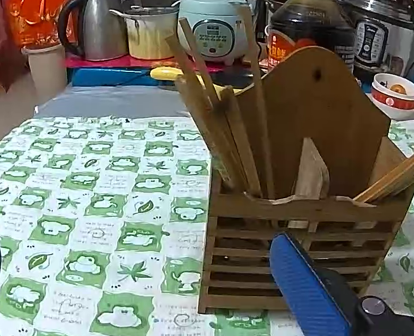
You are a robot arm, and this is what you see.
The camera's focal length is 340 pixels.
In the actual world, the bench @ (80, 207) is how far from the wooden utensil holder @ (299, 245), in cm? Estimated: 30.6 centimeters.
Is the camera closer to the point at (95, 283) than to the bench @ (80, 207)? Yes.
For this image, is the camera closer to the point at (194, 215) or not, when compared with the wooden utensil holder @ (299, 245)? No.
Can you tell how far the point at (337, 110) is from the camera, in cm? Approximately 23.5 centimeters.
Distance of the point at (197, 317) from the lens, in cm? The point at (197, 317) sits about 25.3 centimeters away.
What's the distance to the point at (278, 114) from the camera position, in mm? It's 238 millimeters away.
